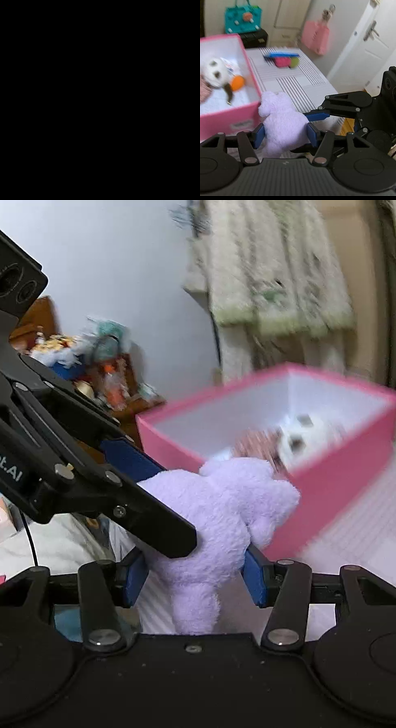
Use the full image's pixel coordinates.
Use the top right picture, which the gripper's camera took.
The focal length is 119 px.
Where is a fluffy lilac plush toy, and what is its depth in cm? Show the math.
Location: (283, 117)
Edge pixels: (264, 125), (308, 121)
Size in the image = √((308 - 264)² + (125 - 121)²) = 44 px
Physical size ≈ 5.9 cm
Depth = focal length × physical size / size in the image = 119 × 5.9 / 44 = 16.0 cm
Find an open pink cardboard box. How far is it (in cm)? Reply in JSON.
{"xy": [209, 125], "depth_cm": 18.4}
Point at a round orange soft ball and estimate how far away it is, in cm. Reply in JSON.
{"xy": [237, 82], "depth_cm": 31.7}
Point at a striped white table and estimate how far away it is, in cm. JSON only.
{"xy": [299, 82], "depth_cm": 43.0}
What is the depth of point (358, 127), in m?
0.142
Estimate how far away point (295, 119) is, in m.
0.150
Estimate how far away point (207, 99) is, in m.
0.283
